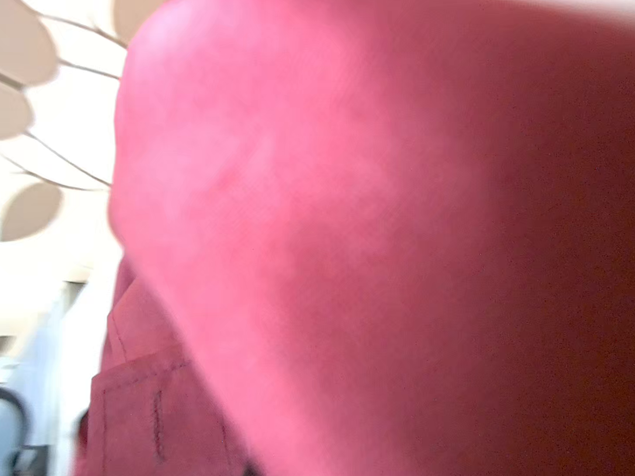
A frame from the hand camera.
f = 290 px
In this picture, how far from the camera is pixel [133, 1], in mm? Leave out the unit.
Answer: 277
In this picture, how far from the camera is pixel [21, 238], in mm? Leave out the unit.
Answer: 367
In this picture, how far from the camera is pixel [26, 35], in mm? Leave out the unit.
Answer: 252
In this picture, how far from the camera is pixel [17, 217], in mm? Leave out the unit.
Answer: 348
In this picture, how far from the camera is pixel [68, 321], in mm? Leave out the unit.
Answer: 406
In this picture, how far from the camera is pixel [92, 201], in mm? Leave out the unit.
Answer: 382
